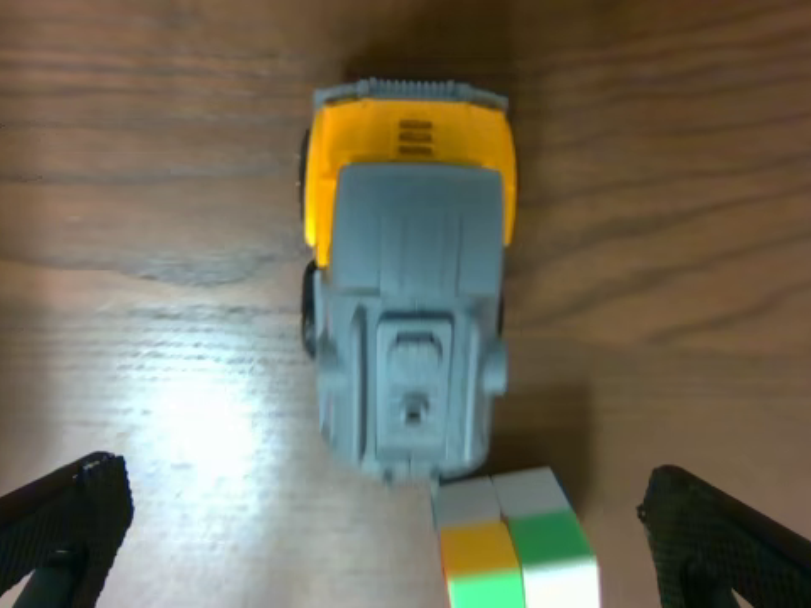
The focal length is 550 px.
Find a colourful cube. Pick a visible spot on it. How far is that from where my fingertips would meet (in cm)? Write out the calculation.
Where the fingertips would meet: at (380, 503), depth ≈ 9.5 cm
Colourful cube: at (516, 554), depth ≈ 18.1 cm
Forward = object depth − fingertip depth = 18.1 − 9.5 = 8.6 cm
Right of the fingertips ≈ 4.5 cm
Down from the fingertips ≈ 4.9 cm
Straight-line distance = √(forward² + right² + down²) = √(8.6² + 4.5² + 4.9²) = 10.9 cm
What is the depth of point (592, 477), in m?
0.223
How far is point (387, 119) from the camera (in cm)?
14.2
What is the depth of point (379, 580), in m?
0.238
